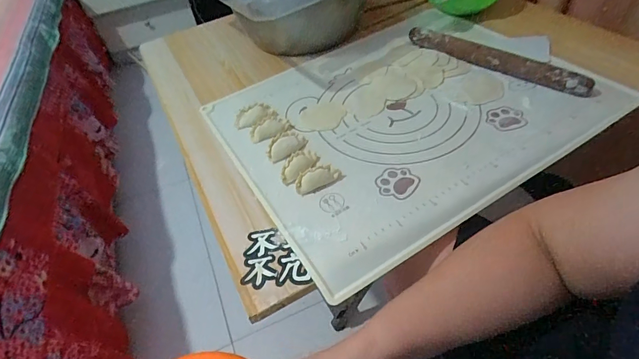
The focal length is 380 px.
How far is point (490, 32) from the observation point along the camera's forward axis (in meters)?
0.682

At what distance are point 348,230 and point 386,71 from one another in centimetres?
31.8

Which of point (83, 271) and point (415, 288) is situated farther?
point (83, 271)

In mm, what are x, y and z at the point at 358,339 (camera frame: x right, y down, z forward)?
(36, 145, 340)

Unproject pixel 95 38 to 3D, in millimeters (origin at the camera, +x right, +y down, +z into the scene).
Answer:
(-998, -629, 1679)

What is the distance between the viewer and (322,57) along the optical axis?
670mm

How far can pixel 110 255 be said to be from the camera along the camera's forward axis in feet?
3.124

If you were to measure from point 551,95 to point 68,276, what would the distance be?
2.939 ft

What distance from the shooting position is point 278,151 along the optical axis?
50.5cm

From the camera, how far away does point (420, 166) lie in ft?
1.520

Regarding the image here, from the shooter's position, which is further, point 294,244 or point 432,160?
point 432,160

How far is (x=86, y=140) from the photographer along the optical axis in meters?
1.141

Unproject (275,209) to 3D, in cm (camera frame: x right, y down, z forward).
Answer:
(-5.2, 3.6, 44.5)

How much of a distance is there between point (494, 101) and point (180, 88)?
1.700 ft

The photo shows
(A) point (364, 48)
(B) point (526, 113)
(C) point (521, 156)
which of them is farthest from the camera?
(A) point (364, 48)

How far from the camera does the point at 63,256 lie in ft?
2.424

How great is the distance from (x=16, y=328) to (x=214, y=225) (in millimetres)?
384

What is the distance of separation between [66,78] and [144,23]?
89.8 cm

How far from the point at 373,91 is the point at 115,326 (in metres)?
0.748

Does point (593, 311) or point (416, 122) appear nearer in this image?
point (593, 311)

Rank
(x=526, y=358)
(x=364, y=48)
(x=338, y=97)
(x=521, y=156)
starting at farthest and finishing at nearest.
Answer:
1. (x=364, y=48)
2. (x=338, y=97)
3. (x=521, y=156)
4. (x=526, y=358)

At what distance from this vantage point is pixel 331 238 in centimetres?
41.0

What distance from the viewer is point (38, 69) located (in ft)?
3.272
